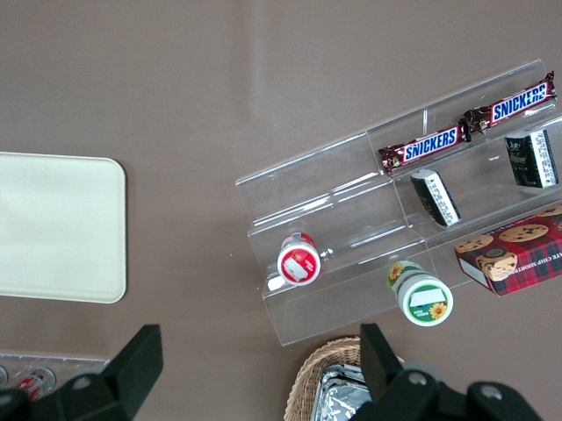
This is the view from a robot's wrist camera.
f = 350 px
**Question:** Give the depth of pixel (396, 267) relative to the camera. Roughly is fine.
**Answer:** 416 mm

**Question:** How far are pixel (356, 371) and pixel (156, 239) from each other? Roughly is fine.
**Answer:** 395 mm

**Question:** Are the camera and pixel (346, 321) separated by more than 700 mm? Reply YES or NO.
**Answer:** NO

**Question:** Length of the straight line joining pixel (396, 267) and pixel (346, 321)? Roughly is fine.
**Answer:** 149 mm

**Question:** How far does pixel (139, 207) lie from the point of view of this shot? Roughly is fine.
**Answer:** 597 mm

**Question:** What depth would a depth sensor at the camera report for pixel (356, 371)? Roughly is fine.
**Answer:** 549 mm

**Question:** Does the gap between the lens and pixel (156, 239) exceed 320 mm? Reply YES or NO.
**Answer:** YES

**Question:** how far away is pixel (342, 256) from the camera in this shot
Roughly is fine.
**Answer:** 587 mm

